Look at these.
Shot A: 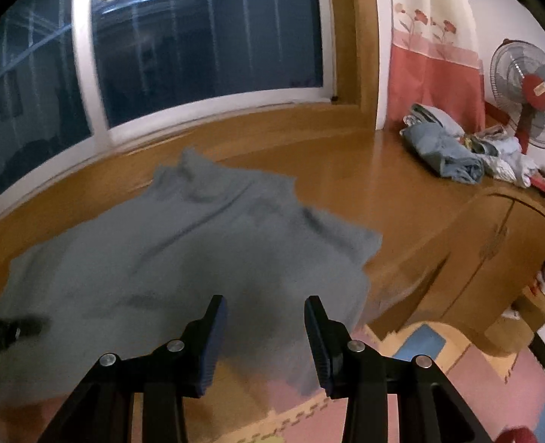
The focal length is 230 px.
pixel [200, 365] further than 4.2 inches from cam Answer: no
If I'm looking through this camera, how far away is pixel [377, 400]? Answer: 1.8 inches
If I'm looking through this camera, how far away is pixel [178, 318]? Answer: 9.1 inches
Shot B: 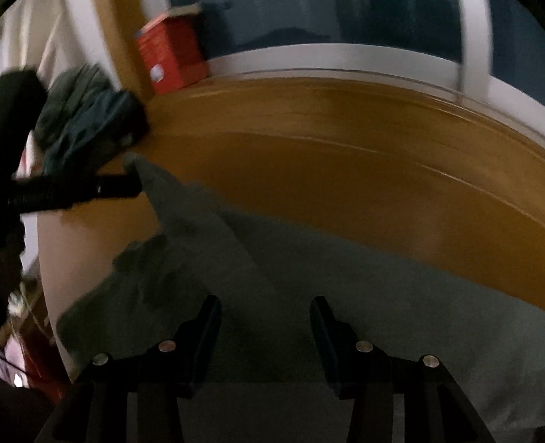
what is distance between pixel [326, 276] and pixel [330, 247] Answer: 1.0 inches
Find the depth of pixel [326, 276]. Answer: 6.4 inches
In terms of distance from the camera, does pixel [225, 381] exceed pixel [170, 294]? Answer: no
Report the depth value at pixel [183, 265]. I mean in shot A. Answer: 11.2 inches
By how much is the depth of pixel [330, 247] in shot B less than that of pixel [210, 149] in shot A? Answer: 12.3 inches
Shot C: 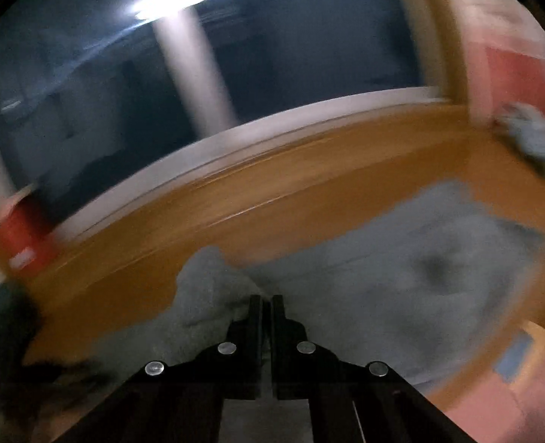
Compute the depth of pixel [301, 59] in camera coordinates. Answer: 13.6 inches
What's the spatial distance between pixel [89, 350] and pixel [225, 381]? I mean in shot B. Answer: 5.7 inches
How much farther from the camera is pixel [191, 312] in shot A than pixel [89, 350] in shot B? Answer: 3.7 inches
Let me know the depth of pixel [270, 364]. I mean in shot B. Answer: 5.0 inches
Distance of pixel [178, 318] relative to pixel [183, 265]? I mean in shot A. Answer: 3.0 inches
